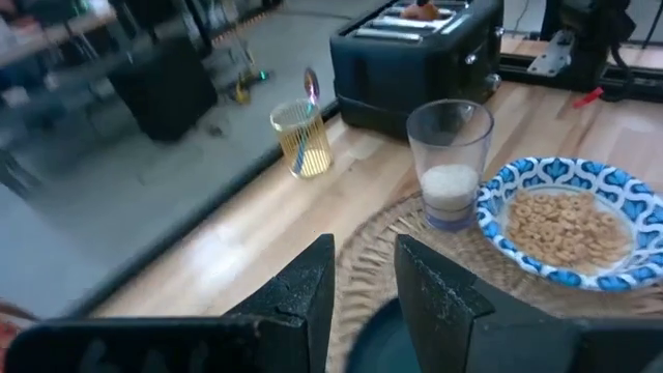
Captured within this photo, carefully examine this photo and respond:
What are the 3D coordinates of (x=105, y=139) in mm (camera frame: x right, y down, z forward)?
(-1878, -413, 2723)

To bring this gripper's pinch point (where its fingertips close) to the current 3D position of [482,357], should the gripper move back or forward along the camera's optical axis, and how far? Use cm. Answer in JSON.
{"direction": "back", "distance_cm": 5.4}

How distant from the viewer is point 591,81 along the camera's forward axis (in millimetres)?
564

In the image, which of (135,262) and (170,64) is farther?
(170,64)

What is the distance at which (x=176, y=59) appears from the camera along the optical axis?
7.685 ft

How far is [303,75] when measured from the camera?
281.5 centimetres

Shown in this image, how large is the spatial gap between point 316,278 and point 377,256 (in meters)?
0.358

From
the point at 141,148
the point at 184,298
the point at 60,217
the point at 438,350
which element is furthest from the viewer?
the point at 141,148

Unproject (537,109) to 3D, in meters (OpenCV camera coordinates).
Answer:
(0.348, -0.138, 0.571)

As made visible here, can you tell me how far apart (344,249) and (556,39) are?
0.632m

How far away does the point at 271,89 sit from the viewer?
273.9 cm

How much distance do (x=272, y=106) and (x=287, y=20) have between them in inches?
78.01

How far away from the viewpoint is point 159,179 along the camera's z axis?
2.157 metres

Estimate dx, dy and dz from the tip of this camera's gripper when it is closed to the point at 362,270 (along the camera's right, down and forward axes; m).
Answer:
(0.024, 0.080, 0.301)

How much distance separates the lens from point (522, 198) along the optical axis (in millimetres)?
418

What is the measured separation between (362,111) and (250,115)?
6.780ft

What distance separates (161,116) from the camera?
2284 mm

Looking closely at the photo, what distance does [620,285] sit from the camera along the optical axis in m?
0.295

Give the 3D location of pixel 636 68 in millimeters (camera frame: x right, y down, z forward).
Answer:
(514, -206, 566)

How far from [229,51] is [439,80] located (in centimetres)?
340.2

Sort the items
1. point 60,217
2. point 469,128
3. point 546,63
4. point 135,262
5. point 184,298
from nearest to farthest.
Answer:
point 469,128 → point 184,298 → point 135,262 → point 546,63 → point 60,217

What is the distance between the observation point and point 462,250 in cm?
40.2

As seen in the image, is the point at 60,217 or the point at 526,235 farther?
the point at 60,217

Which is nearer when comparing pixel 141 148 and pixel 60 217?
pixel 60 217

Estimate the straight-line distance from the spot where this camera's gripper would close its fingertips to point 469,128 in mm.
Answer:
308

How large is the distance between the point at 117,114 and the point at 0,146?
2.817ft

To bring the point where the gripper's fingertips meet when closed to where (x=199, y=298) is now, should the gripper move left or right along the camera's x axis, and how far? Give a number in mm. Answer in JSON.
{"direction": "left", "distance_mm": 185}
